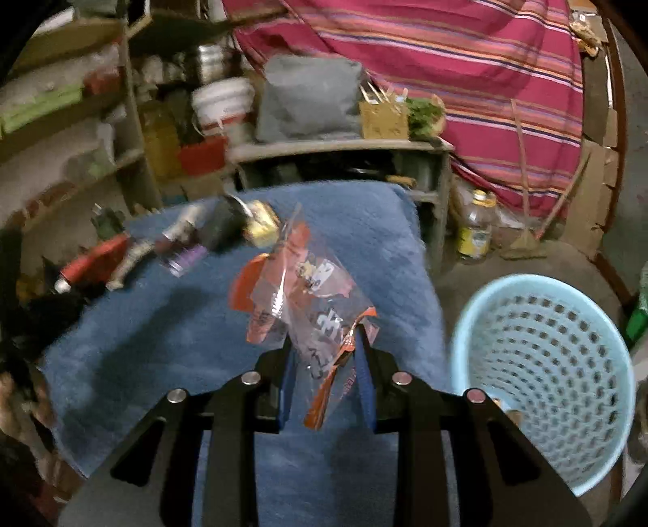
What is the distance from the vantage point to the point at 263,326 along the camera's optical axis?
12.9 centimetres

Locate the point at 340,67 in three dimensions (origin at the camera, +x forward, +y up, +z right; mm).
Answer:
(640, 666, 52)

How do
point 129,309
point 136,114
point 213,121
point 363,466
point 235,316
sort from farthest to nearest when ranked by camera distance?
1. point 213,121
2. point 136,114
3. point 129,309
4. point 235,316
5. point 363,466

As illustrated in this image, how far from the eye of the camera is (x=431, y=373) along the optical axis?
164mm

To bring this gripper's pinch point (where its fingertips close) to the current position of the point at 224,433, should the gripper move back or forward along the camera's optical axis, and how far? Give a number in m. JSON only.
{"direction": "back", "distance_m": 0.080}

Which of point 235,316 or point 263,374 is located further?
point 235,316

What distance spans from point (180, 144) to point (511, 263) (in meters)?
1.68

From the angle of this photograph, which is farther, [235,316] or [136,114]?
[136,114]

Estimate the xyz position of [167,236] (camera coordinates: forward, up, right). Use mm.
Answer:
(371, 52, -275)

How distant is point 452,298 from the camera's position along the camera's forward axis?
88.0 cm

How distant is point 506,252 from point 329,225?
1109 millimetres

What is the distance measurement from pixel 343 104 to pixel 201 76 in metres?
0.68

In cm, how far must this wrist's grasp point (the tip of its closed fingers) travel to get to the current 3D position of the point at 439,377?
10.2

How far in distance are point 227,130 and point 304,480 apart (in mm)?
1143

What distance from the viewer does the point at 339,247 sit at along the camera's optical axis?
0.31 m

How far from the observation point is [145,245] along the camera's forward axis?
364 mm

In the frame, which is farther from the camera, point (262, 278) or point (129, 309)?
point (129, 309)

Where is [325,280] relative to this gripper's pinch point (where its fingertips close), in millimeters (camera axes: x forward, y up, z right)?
(11, 29, -1)

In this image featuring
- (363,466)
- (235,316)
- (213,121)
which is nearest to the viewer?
(363,466)

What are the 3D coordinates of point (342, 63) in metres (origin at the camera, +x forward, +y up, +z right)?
(0.636, 0.681, 0.059)

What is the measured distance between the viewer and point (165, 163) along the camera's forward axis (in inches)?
34.02

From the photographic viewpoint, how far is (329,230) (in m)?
0.35

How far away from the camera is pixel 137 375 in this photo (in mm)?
184

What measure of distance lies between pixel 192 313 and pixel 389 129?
75.9 cm

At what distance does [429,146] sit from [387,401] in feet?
2.49

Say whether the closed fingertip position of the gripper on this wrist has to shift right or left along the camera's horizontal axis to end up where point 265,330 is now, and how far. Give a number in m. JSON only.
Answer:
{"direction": "left", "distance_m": 0.033}

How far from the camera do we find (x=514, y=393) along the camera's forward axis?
0.28 metres
